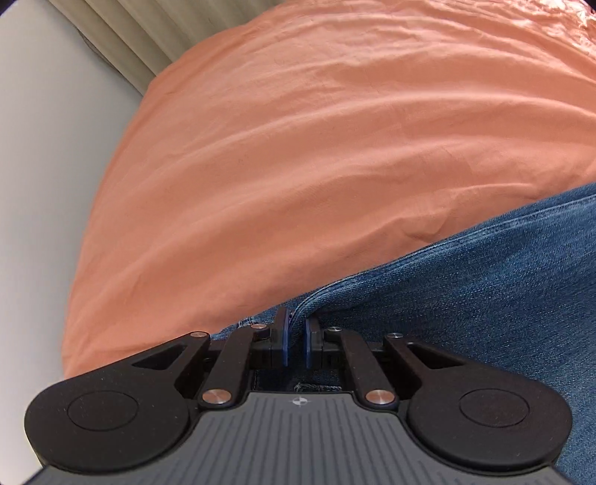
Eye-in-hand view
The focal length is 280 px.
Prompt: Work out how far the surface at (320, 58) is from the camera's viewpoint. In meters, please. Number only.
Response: 0.281

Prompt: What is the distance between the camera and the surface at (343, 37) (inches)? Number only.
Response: 11.6

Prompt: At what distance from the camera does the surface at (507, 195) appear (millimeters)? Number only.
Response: 140

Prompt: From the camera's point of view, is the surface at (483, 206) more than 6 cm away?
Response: yes

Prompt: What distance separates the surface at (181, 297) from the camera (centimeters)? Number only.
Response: 19.3

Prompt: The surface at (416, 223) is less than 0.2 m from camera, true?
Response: yes

